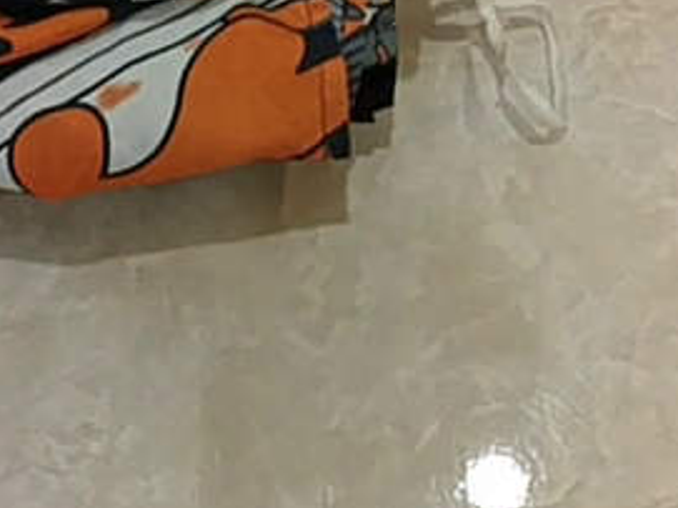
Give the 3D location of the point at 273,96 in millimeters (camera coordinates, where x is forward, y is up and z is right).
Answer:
(305, 57, -24)

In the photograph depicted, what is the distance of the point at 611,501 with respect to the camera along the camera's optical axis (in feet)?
0.959

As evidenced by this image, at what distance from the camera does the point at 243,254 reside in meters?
0.350

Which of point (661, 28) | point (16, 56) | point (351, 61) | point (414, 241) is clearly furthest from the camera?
point (661, 28)

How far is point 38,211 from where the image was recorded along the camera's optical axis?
14.54 inches

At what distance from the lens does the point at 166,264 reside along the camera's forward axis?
0.352 m

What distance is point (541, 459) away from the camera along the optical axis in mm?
302

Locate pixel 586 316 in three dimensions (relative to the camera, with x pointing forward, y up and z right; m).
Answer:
(0.324, -0.026, 0.096)

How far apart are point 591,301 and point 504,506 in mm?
88

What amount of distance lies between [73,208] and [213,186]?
0.065 m

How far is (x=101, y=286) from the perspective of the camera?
350mm

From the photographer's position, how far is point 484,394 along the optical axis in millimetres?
315

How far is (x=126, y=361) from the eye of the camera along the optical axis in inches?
13.21

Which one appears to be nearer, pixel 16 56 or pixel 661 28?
pixel 16 56

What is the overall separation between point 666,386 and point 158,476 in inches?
7.69

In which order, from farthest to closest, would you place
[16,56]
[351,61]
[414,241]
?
[414,241] → [351,61] → [16,56]

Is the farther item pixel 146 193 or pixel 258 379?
pixel 146 193

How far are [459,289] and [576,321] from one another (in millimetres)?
48

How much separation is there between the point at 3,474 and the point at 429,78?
251 mm

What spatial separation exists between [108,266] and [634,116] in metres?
0.238

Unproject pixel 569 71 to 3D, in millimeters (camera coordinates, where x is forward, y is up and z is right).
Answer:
(374, 82, 106)

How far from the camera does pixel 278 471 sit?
12.23 inches

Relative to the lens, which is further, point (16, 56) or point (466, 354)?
point (466, 354)
